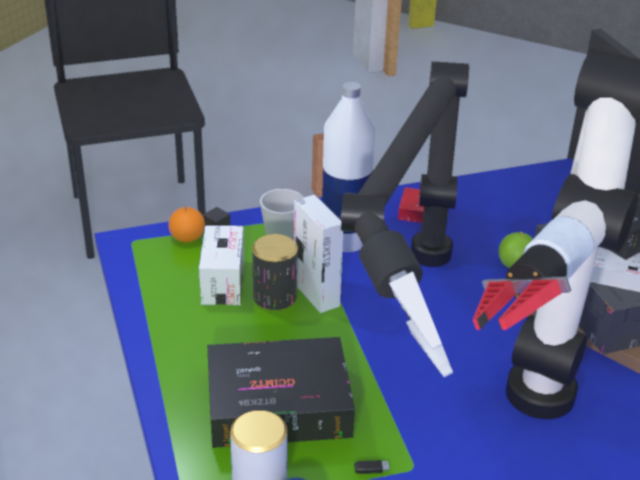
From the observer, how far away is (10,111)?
417.1 centimetres

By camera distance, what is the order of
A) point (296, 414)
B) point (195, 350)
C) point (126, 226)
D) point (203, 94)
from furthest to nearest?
point (203, 94) > point (126, 226) > point (195, 350) > point (296, 414)

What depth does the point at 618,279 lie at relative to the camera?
157.7 cm

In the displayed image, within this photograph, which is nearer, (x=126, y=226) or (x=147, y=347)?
(x=147, y=347)

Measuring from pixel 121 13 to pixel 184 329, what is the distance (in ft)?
6.399

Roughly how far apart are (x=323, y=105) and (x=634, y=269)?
2.819 meters

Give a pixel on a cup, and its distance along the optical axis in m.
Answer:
(279,211), 1.862 m

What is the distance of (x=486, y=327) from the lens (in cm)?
167.3

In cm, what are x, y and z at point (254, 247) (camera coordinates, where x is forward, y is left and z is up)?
(165.2, 10.7, -1.2)

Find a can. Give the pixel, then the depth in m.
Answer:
[274, 272], 1.642 m

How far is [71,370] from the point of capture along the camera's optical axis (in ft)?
9.608

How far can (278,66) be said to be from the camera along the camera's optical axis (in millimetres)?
4572

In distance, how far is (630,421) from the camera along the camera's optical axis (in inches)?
59.29

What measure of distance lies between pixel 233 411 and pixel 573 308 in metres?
0.498

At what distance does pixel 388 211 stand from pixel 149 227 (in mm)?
453

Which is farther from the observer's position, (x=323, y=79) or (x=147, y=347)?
(x=323, y=79)

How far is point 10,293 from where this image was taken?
3.208m

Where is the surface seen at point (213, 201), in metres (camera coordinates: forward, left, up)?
(3.664, 0.385, 0.139)

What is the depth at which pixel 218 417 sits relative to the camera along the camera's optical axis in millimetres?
1410
